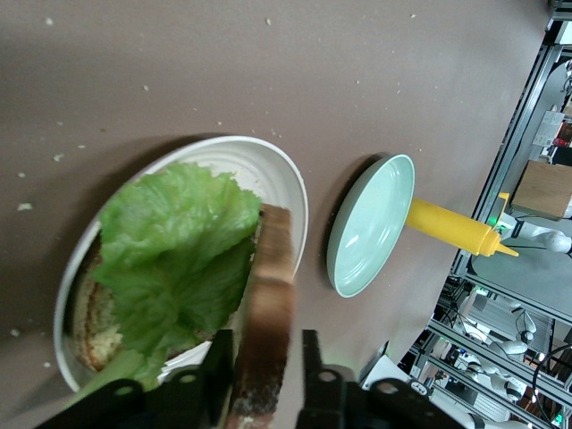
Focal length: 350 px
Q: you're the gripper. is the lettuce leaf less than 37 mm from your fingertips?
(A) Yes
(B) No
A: B
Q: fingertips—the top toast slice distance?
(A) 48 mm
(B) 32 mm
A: A
